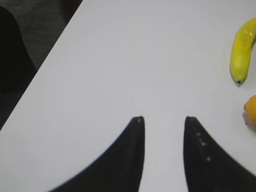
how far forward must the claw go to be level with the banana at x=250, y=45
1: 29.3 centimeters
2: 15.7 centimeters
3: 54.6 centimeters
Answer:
1
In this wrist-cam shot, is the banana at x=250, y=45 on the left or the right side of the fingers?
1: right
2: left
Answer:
1
